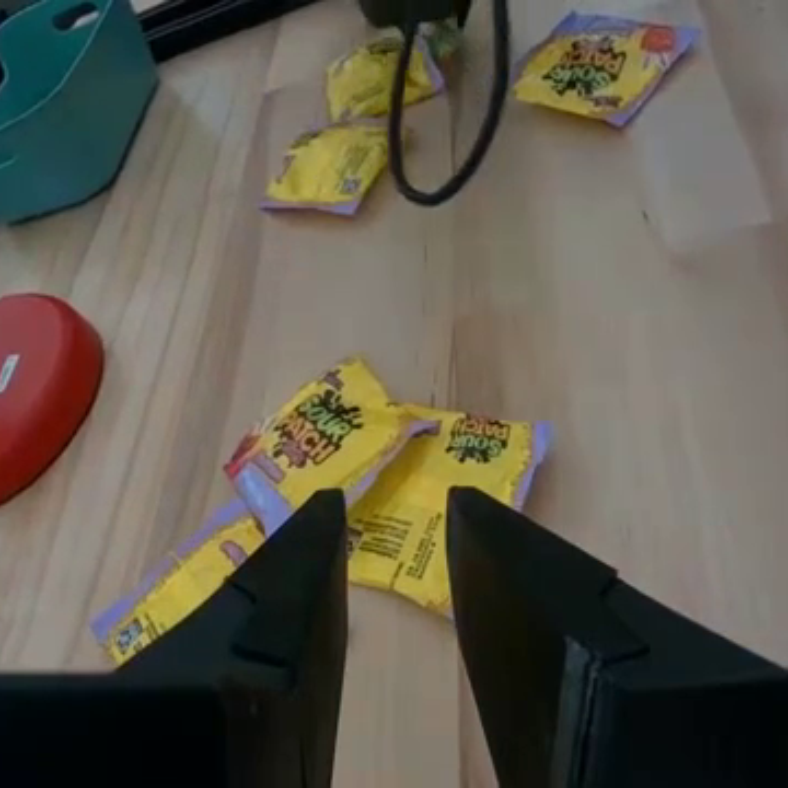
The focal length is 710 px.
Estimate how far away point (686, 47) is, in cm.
36.1
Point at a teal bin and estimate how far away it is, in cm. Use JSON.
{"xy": [38, 156], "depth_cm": 49.1}
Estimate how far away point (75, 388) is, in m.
0.38
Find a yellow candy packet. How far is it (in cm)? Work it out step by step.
Position in the image: (484, 452)
Opposite edges: (392, 590), (484, 418)
Apparent span = √((484 − 392)² + (590 − 418)²) = 195 px
Real span ≈ 7.3 cm
Depth = focal length × real span / apparent span = 710 × 7.3 / 195 = 26.6 cm
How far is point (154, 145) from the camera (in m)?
0.54
